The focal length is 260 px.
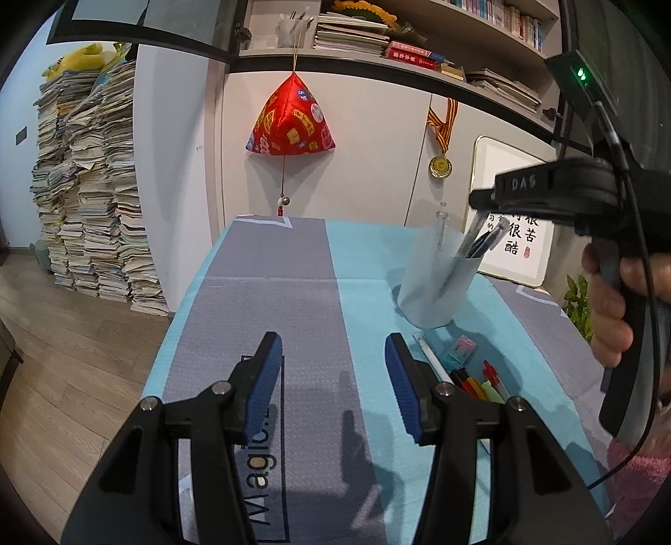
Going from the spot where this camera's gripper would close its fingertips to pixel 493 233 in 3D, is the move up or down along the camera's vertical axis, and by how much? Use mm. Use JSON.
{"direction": "up", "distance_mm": 73}

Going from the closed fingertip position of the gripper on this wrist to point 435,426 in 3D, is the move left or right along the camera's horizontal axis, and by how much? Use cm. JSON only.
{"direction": "right", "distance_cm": 2.9}

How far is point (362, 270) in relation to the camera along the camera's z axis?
0.351m

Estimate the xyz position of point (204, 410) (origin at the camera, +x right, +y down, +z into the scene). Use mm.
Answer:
(-40, 41, 61)

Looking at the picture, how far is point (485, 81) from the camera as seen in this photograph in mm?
563

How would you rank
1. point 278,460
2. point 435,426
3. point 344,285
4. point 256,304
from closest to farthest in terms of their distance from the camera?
point 435,426, point 278,460, point 256,304, point 344,285

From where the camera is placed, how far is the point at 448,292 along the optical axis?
243 millimetres

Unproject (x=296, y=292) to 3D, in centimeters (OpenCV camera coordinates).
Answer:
(-4.7, 2.2, 29.4)

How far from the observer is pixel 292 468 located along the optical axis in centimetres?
13.8

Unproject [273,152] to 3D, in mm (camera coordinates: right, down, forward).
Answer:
(-141, -269, 515)

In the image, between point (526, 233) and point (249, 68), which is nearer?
point (526, 233)

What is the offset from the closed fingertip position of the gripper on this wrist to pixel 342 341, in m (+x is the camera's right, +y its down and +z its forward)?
(0.005, 0.031, 0.114)

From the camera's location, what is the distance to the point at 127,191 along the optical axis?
0.602m

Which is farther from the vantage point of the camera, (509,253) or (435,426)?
(509,253)

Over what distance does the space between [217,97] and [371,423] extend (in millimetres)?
705

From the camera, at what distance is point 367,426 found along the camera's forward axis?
0.173 metres

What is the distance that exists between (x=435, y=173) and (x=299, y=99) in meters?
0.398

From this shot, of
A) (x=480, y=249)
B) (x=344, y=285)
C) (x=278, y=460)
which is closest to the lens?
(x=278, y=460)

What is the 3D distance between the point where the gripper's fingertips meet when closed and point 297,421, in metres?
0.092

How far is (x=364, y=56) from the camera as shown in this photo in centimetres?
46.3

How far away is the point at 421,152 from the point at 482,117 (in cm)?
22.4

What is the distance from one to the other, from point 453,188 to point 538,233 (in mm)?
350

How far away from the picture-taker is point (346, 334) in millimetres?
252

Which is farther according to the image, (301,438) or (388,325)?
(388,325)

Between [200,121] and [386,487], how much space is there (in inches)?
27.24

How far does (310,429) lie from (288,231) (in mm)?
319

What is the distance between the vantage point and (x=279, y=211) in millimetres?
561
